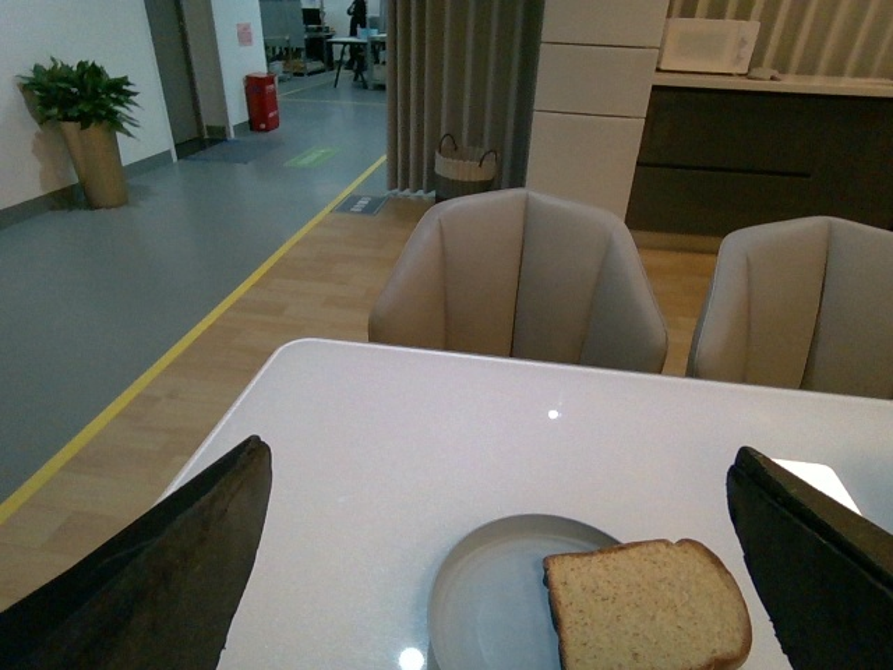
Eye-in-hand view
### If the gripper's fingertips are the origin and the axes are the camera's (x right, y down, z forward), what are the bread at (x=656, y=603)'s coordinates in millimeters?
(158, 185, 336)

